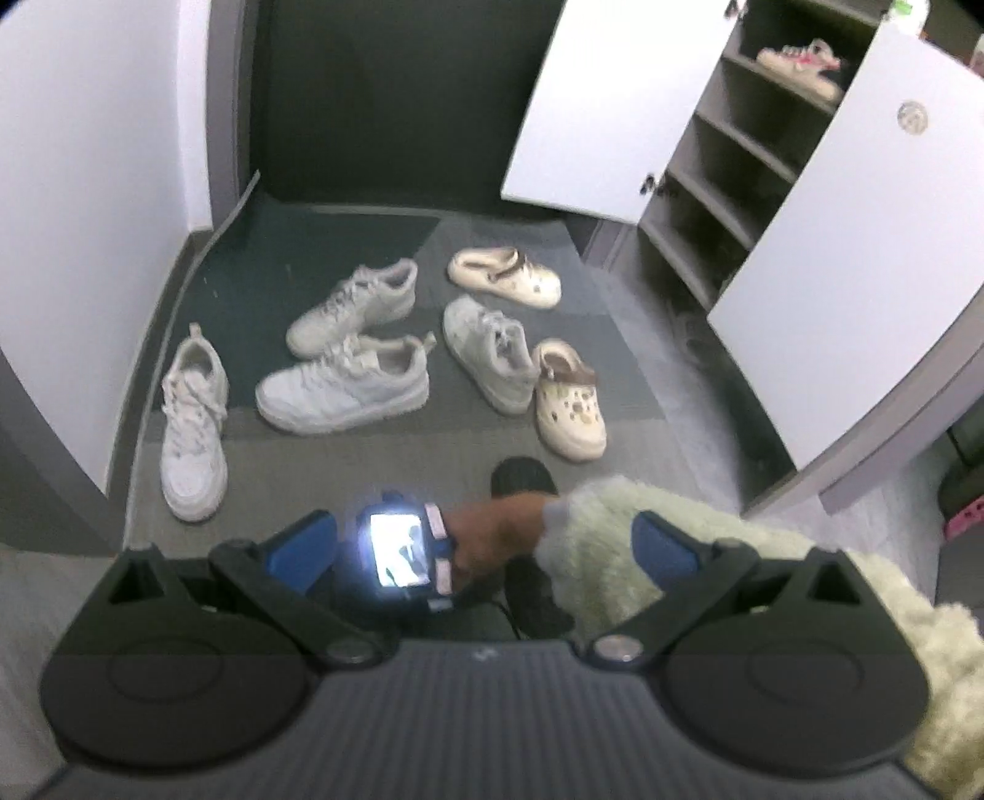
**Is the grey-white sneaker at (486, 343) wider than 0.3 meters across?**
nope

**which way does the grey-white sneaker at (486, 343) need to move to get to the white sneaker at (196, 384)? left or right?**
left

